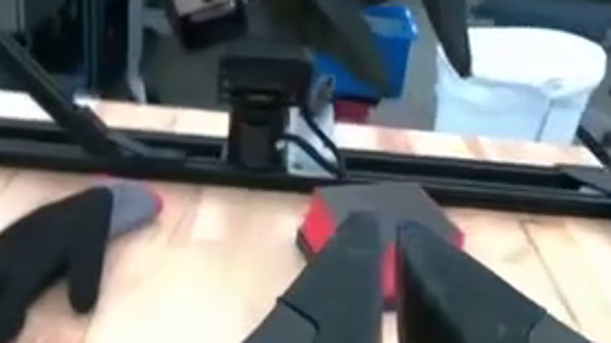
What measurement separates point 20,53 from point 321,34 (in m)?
0.434

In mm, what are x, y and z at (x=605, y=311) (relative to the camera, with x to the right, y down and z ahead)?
(240, 111, 570)

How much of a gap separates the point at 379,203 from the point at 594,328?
190mm

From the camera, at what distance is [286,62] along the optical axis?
2.113 feet

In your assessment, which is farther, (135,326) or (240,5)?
(135,326)

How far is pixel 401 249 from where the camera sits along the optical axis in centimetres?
9.5

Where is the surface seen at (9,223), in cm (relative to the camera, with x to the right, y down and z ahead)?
(-24.4, 4.2, 59.7)

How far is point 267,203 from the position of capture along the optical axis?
0.669m

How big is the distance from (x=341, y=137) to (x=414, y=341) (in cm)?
72.2

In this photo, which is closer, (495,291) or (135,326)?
(495,291)

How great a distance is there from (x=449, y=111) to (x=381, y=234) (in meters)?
1.737

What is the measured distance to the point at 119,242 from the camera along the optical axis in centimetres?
58.7

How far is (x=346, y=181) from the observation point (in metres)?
0.691

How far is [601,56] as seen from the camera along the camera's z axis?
1.826 meters

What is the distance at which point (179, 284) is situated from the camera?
0.545 meters

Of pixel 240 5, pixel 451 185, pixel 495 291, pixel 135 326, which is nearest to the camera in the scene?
pixel 495 291

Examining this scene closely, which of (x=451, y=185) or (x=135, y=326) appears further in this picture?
(x=451, y=185)

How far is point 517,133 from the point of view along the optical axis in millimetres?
1750

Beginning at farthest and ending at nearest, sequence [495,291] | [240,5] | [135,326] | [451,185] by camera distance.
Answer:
1. [451,185]
2. [135,326]
3. [240,5]
4. [495,291]

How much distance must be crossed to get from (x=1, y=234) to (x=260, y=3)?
1.129ft

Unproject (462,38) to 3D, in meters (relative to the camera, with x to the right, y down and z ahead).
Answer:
(0.058, -0.049, 0.258)

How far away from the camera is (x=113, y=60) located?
2641mm

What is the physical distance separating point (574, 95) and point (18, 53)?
1.419 meters
